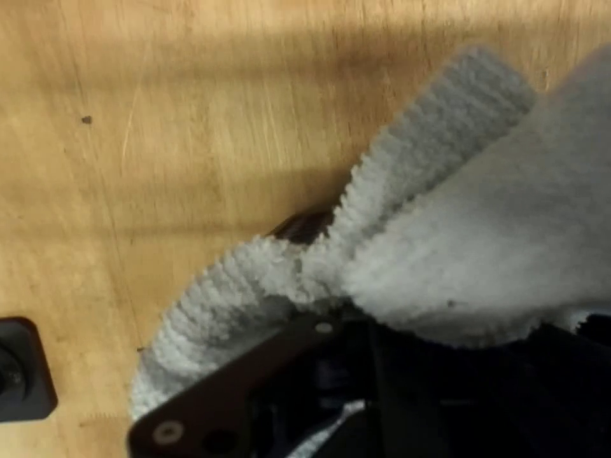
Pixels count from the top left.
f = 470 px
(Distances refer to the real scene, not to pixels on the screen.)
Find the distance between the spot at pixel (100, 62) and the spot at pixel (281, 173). 12 centimeters
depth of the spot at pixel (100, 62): 28 centimeters
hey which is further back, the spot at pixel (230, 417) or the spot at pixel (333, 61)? the spot at pixel (333, 61)
